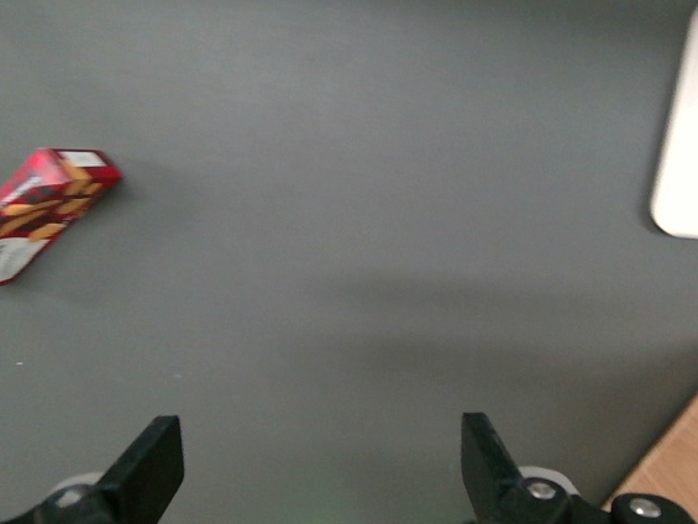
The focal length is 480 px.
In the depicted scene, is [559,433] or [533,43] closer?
[533,43]

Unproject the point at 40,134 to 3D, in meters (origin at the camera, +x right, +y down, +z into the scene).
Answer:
(-0.366, -0.151, 0.568)

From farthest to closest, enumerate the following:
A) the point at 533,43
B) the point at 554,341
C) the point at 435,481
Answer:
the point at 435,481 → the point at 554,341 → the point at 533,43

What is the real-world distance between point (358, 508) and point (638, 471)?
0.382 m

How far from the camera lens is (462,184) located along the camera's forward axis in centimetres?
57.1

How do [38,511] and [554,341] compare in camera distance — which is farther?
[554,341]

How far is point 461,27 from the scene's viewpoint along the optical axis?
0.533 metres

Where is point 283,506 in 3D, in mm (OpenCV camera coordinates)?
(-92, 346, 674)

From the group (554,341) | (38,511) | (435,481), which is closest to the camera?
(38,511)

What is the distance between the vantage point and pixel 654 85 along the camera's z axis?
0.541m

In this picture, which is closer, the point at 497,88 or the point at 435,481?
the point at 497,88

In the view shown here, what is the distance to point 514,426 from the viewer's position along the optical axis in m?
0.639

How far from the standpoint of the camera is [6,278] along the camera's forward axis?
23.07 inches

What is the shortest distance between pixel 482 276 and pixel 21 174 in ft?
1.695

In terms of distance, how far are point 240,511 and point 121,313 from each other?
326mm

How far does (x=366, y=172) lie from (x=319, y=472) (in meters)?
0.413

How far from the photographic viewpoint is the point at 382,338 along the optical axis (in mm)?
615

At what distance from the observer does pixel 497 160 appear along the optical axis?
0.563 metres

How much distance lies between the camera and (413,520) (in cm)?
67.6

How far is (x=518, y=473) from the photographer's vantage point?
114mm

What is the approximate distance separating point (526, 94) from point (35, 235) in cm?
59.4

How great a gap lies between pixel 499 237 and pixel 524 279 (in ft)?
0.207

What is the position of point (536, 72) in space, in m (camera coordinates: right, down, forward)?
(0.214, -0.215, 0.541)
